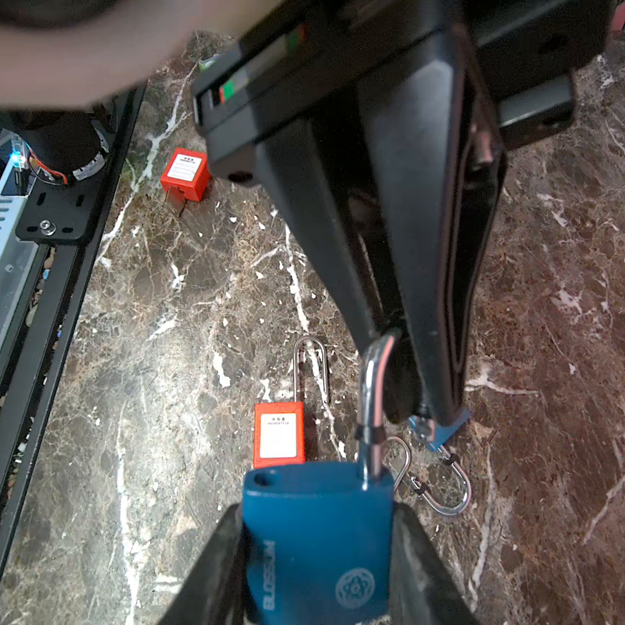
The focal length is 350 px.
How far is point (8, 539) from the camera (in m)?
0.26
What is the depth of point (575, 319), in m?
0.33
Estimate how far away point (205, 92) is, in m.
0.10
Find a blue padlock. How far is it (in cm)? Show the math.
Pixel: (316, 509)
Endpoints: (246, 476), (392, 479)
Size in pixels = √((392 - 246)² + (479 - 476)²) = 146 px
Actual size ≈ 3.6 cm
Distance from the camera = focal length · actual size / size in pixels = 350 · 3.6 / 146 = 8.6 cm
